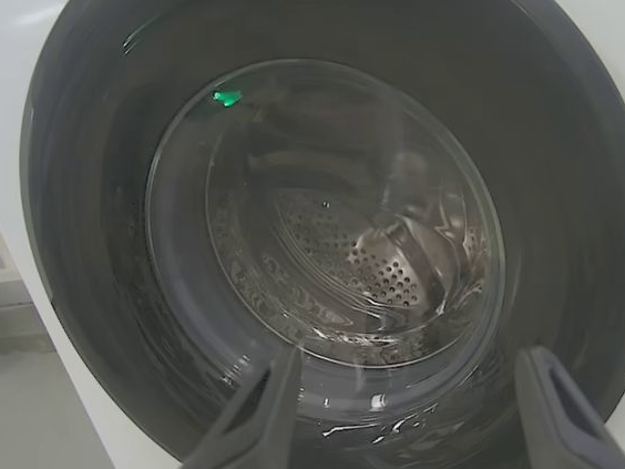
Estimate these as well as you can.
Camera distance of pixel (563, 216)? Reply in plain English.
The range from the camera to pixel (563, 216) is 32.2 cm.
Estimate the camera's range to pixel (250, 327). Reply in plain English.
Measured from the camera, pixel (250, 327) is 49.7 cm away.
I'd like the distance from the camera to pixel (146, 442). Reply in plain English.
Measured from the camera, pixel (146, 442) is 54.6 cm away.
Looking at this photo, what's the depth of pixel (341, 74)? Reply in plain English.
From the lens, pixel (341, 74) is about 36.2 cm away.
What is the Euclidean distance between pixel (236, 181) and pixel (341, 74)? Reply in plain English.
In the real scene, pixel (236, 181) and pixel (341, 74) are separated by 13.1 cm, point to point.
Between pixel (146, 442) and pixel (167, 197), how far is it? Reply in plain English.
The Euclidean distance from pixel (167, 197) to pixel (146, 442) measures 25.0 cm.
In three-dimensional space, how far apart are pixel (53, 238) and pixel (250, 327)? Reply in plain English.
A straight line from pixel (53, 238) to pixel (250, 327) would be 17.1 cm long.
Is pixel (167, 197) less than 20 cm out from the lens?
No
